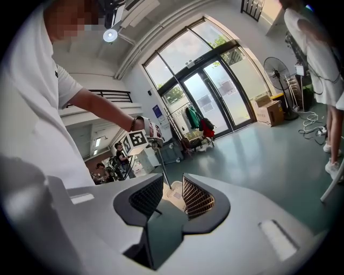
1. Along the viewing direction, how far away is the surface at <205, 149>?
Roughly 2.12 meters from the viewpoint.
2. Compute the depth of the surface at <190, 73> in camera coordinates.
Estimated at 2.07 meters.
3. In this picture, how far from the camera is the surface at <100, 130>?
Its depth is about 2.46 meters.
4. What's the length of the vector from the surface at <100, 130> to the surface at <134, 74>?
2.52 meters or so.
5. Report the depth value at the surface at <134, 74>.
Somewhere near 2.59 meters.
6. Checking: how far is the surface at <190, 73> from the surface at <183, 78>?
I get 0.25 meters.
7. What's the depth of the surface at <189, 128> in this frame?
Maybe 2.20 meters.
